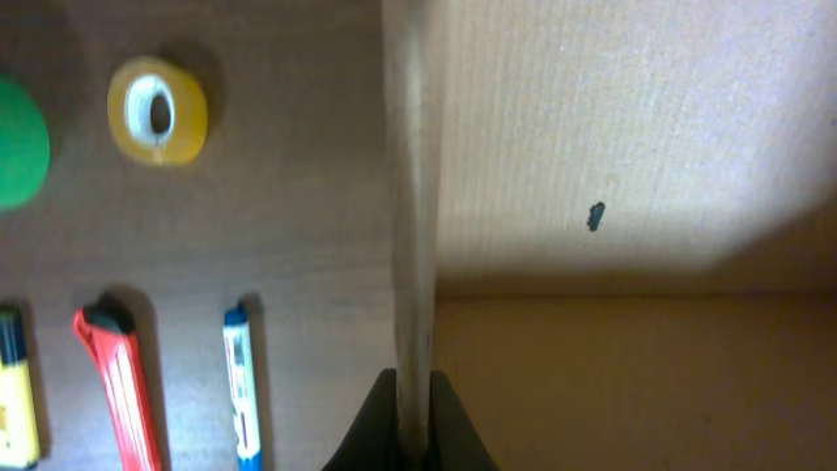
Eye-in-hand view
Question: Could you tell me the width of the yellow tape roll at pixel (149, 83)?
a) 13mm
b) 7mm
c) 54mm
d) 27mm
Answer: c

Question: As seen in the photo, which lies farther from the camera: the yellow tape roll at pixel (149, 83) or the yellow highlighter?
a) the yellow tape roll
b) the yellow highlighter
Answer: b

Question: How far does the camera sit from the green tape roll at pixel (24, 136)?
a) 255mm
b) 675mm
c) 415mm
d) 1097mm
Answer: a

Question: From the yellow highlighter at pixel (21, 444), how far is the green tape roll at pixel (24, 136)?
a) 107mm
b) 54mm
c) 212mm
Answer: c

